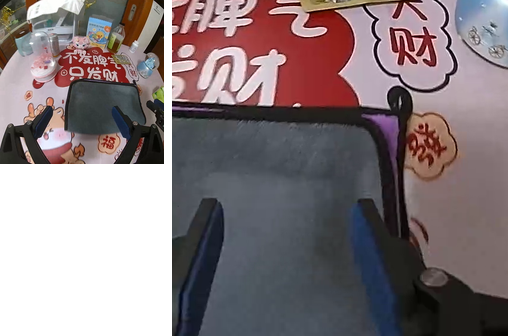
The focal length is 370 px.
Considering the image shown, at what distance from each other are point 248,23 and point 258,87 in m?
0.082

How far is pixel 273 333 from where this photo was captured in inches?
7.52

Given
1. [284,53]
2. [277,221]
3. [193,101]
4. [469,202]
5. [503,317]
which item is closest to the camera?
[503,317]

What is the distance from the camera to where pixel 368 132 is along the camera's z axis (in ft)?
0.825

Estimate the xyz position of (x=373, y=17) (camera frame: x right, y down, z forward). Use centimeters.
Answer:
(3.5, -14.3, 32.9)

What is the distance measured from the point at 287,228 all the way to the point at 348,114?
92 mm

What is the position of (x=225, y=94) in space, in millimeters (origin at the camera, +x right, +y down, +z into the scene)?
(-93, -59, 282)

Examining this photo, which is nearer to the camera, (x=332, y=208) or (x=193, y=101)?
(x=332, y=208)

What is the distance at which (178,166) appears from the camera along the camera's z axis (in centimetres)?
24.3

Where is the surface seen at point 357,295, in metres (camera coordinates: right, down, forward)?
(0.011, 0.074, 0.203)

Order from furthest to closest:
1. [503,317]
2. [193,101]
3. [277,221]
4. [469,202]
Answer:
[193,101] > [469,202] > [277,221] > [503,317]

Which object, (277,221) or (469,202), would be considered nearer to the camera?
(277,221)

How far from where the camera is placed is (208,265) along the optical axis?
0.092 m

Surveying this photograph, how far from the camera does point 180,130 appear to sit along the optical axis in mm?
254

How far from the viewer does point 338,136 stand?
0.254 metres

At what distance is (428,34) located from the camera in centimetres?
32.2

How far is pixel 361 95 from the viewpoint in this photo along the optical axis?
0.288 m

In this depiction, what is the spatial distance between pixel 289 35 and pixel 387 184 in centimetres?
17.1

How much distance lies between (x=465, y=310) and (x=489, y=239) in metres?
0.183

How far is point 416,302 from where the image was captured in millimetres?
81

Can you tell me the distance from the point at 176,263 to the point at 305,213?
0.496 ft

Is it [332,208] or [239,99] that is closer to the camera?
[332,208]

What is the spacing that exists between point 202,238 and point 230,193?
14.9 cm
